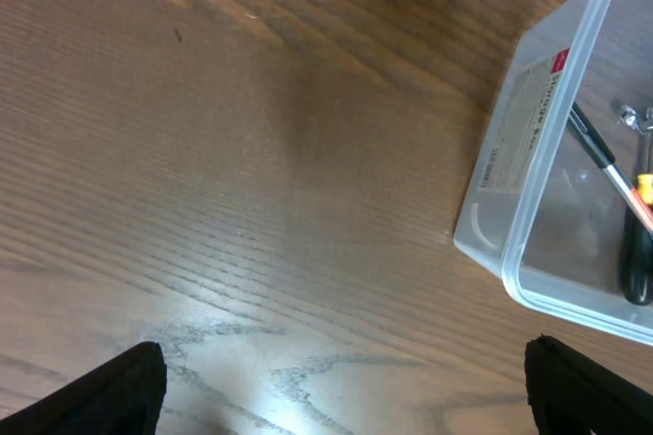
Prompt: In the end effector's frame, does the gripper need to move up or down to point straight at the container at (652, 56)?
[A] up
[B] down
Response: [A]

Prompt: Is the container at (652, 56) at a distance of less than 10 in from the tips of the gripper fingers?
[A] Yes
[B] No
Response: [B]

